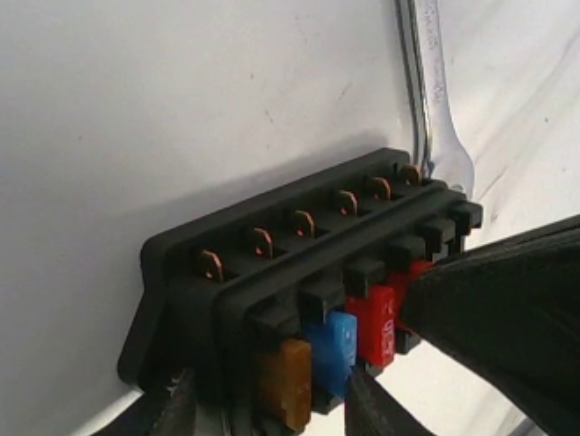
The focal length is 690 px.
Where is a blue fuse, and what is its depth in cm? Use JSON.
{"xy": [333, 340], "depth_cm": 14.8}
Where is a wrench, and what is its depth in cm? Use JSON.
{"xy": [438, 150], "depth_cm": 22.0}
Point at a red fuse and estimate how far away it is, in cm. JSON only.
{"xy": [371, 310], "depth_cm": 15.9}
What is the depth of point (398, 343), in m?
0.172
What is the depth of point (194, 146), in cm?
15.0
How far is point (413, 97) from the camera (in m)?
0.210
